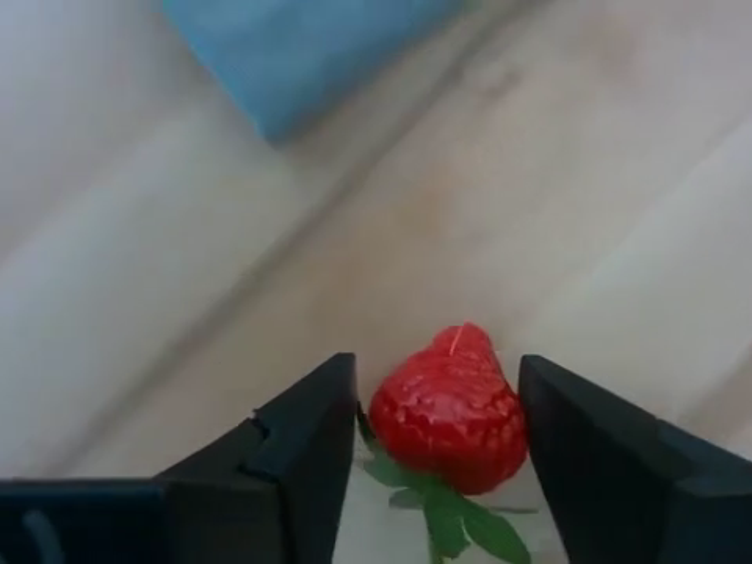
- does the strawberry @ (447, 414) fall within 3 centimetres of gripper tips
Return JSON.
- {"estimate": true}
